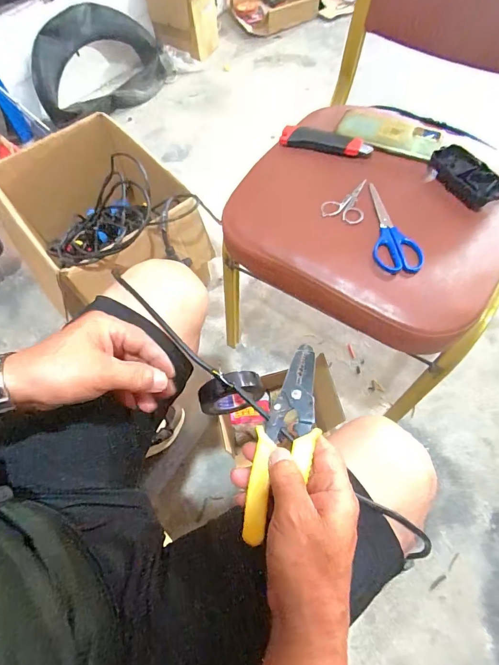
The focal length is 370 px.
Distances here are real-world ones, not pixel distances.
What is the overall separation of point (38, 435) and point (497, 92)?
51.20 inches

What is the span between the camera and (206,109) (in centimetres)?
134.4

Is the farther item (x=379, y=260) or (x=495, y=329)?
(x=495, y=329)

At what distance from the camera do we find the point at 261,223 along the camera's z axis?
1.706ft

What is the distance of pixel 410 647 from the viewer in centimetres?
63.2

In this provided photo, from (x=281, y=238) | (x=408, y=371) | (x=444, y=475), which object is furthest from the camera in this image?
(x=408, y=371)

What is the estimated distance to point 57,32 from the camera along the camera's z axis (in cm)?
122.9

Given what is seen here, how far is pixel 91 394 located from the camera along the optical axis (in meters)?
0.30

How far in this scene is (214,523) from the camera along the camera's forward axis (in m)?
0.40

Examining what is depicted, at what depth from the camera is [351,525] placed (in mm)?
262

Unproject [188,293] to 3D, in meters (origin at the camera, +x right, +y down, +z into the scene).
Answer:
(-0.070, -0.045, 0.426)

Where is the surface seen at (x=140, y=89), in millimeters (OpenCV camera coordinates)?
(-398, -888, 1356)

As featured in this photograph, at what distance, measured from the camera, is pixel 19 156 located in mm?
862

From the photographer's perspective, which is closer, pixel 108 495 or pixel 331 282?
pixel 108 495

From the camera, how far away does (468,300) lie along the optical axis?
1.476 feet

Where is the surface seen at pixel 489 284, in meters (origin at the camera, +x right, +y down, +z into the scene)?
(0.304, -0.061, 0.462)

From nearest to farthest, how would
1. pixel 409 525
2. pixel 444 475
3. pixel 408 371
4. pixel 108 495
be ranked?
pixel 409 525 → pixel 108 495 → pixel 444 475 → pixel 408 371

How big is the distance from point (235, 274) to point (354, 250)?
0.28m

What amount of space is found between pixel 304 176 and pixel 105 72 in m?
1.40

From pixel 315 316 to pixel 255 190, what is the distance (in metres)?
0.44

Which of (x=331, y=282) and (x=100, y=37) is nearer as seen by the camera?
(x=331, y=282)

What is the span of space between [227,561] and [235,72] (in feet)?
5.79
